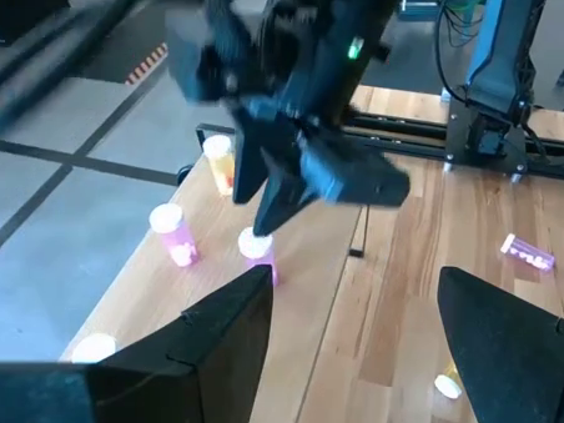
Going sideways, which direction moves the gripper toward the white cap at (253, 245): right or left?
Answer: left
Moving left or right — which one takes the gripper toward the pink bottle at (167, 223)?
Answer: left
